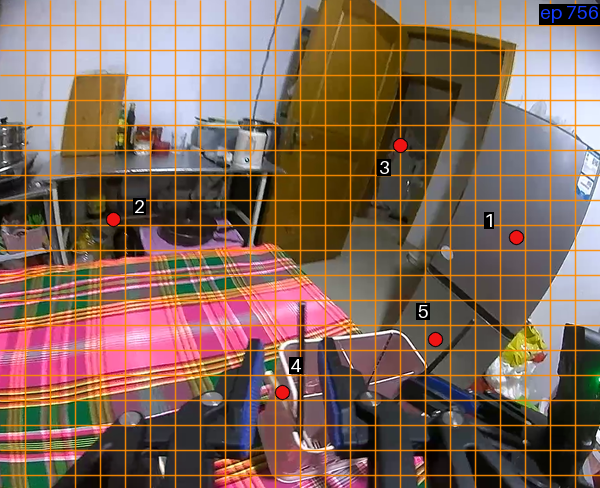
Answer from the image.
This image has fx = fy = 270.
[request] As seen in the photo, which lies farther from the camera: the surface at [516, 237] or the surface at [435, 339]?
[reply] That's the surface at [435, 339].
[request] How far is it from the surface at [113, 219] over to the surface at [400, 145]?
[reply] ~344.7 centimetres
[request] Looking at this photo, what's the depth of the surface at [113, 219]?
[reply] Its depth is about 119.2 centimetres.
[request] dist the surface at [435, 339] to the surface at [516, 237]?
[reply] Roughly 56.1 centimetres.
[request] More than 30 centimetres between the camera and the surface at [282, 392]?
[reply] Nope
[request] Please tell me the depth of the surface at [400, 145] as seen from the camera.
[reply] It's 341.3 centimetres away.
